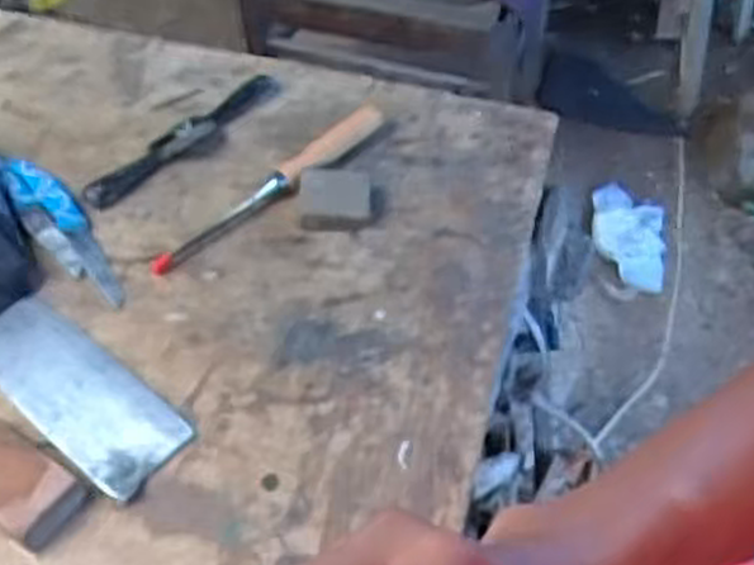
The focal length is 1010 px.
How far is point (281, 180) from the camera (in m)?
0.825
